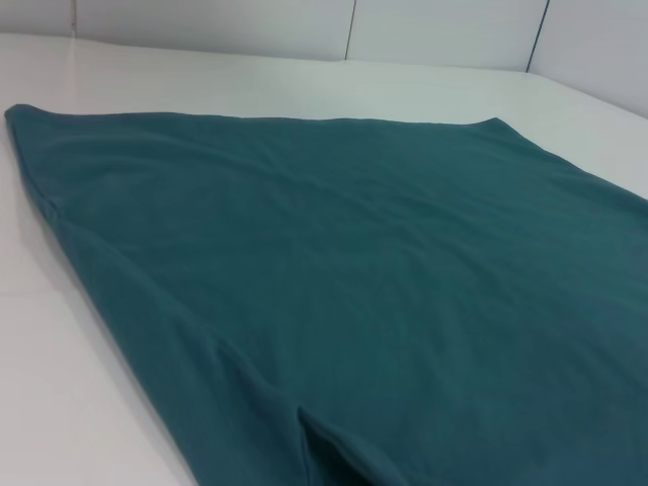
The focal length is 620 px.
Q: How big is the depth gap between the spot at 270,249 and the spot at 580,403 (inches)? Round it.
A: 4 inches farther.
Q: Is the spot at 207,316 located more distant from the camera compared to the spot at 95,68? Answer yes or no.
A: no
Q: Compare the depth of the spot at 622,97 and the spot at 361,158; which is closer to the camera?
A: That would be the spot at 361,158.
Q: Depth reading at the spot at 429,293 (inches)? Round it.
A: I'd say 15 inches.
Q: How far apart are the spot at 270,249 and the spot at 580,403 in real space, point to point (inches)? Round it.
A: roughly 8 inches
